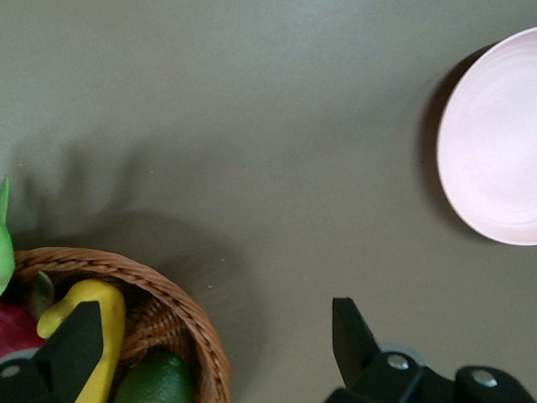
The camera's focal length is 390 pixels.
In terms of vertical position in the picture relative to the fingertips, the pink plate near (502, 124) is further up.
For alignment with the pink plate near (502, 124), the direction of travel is right.
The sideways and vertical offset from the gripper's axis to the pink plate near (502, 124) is 252 mm right and 73 mm up.
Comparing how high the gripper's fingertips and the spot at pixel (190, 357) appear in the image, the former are higher.
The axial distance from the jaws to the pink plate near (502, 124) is 203 mm.
